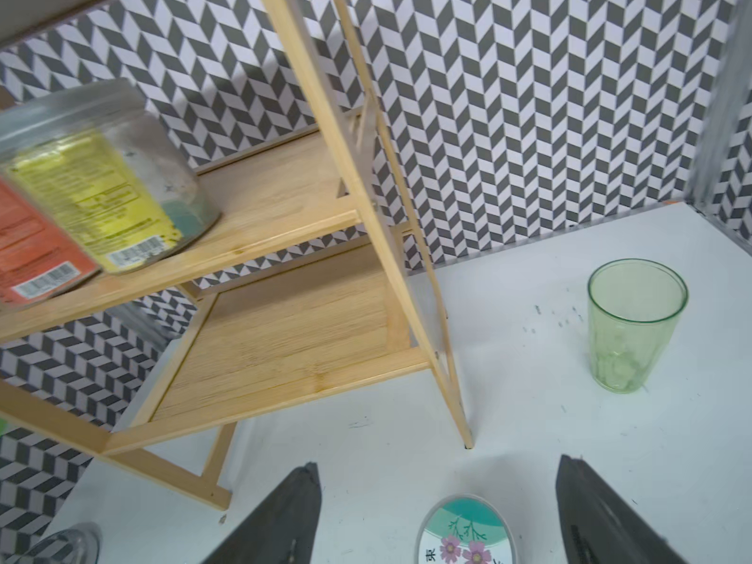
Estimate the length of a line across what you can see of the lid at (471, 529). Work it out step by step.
Actual size ~ 7.2 cm
Edge pixels: (419, 529), (508, 529)
Size in pixels = 508 - 419 = 89 px
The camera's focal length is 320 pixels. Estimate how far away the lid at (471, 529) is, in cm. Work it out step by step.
Distance from the camera = focal length * actual size / size in pixels = 320 * 7.2 / 89 = 25.9 cm
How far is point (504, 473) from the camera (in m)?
0.35
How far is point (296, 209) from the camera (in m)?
0.20
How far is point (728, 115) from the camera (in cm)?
49.7
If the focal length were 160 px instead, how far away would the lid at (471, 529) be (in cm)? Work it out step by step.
Distance from the camera = focal length * actual size / size in pixels = 160 * 7.2 / 89 = 12.9 cm
